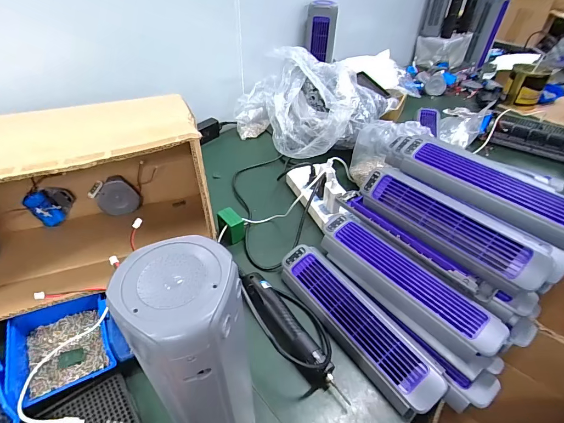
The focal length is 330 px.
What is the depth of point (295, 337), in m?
0.490
